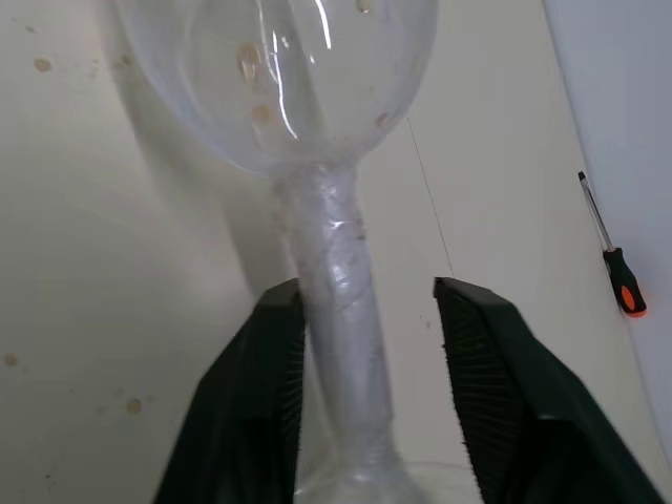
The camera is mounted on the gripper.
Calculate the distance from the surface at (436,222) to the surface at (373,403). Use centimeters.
15.3 centimeters
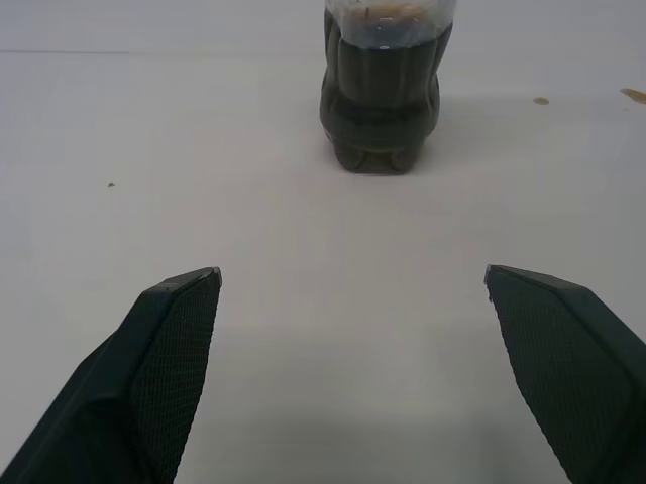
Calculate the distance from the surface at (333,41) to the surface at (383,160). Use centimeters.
6.7 centimeters
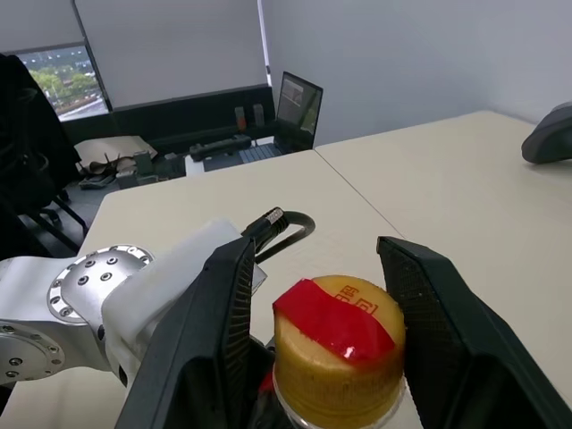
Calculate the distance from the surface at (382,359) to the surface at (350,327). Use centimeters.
0.9 centimeters
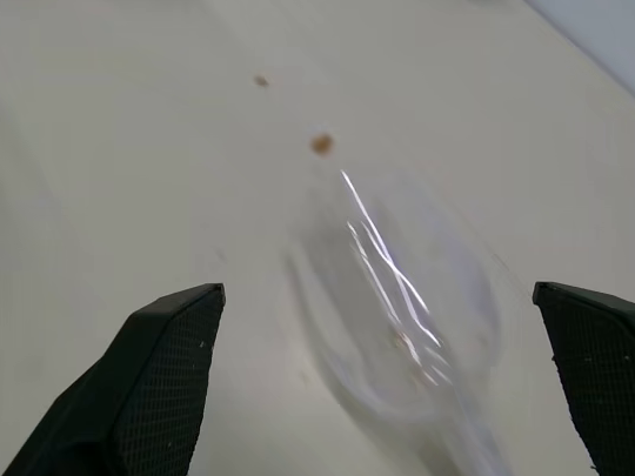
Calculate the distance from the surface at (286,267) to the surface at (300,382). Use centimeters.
6.2 centimeters
